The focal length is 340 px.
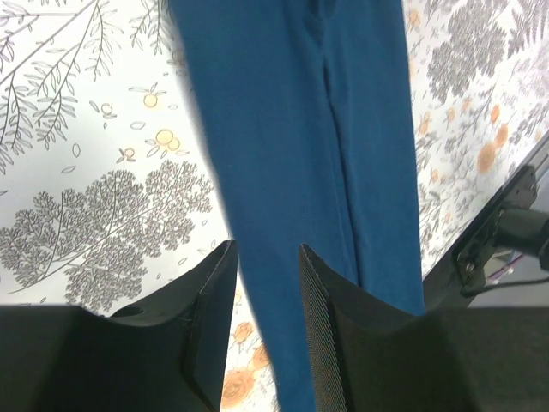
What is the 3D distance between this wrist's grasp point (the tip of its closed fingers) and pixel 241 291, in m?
0.14

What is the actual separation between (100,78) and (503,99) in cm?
45.9

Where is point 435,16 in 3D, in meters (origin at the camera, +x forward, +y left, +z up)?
(0.322, -0.163, 0.186)

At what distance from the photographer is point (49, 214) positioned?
0.20 m

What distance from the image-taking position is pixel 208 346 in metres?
0.08

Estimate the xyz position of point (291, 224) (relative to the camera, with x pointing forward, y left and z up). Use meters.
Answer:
(0.288, -0.020, -0.013)

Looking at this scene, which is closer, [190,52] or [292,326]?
[190,52]

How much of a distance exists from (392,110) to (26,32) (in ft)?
0.93

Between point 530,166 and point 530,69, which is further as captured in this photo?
point 530,166

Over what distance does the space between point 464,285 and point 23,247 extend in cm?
51.1

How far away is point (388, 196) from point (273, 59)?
0.18m

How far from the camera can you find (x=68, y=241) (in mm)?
205

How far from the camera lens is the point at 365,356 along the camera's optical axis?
49mm

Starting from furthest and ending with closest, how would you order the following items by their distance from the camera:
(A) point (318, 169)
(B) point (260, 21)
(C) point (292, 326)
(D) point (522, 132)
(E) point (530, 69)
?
1. (D) point (522, 132)
2. (E) point (530, 69)
3. (C) point (292, 326)
4. (A) point (318, 169)
5. (B) point (260, 21)

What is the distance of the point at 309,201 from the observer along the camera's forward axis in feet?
0.96

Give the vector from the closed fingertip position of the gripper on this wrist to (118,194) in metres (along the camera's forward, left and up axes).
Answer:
(0.064, 0.094, 0.027)

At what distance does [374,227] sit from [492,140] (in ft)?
0.74

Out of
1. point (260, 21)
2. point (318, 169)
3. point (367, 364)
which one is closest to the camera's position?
point (367, 364)

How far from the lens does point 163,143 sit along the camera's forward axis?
0.22 m

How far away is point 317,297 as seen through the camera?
0.283 feet

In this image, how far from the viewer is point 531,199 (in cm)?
51.1

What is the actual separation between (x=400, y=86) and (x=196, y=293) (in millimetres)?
301

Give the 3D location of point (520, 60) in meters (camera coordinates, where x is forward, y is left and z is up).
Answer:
(0.417, -0.317, 0.186)

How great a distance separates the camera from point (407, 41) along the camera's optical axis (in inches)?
12.26

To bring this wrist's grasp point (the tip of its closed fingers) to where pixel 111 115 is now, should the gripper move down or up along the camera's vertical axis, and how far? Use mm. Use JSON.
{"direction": "up", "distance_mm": 74}

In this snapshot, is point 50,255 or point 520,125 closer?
point 50,255

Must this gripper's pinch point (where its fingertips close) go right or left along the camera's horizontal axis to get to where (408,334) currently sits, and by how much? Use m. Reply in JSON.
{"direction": "right", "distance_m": 0.017}
